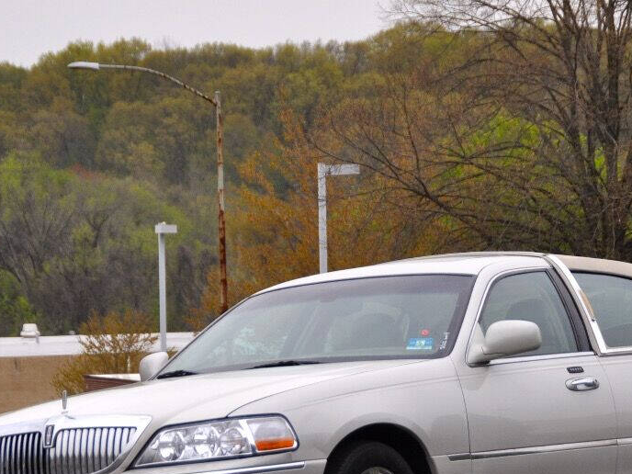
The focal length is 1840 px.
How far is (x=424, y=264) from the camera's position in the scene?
10114 millimetres

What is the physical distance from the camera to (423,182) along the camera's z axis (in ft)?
113

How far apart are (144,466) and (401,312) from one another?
191 centimetres

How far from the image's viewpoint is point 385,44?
55.9 metres

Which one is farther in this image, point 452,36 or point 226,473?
point 452,36

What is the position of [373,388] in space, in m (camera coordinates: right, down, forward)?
(0.27, 0.72, 8.72)

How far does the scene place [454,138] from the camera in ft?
114

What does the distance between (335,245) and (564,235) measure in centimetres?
1820

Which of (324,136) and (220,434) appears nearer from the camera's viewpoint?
(220,434)

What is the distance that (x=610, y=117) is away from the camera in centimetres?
3443

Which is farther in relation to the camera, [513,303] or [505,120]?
[505,120]

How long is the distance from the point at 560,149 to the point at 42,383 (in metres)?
46.8

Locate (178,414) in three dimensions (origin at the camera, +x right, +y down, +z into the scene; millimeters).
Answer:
(-618, 801, 8342)

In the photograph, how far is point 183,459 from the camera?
26.9 feet

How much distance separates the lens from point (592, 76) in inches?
1375

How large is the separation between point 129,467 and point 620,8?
95.0 ft

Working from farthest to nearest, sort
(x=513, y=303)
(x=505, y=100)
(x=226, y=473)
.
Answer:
(x=505, y=100) → (x=513, y=303) → (x=226, y=473)

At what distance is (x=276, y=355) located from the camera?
9.52 metres

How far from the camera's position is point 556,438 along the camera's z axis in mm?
9474

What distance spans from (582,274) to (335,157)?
25.0m

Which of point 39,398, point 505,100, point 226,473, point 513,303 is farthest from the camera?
point 39,398

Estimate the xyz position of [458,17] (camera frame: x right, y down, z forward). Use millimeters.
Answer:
(2765, -4245, 35640)

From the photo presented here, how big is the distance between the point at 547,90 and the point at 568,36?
5.05ft
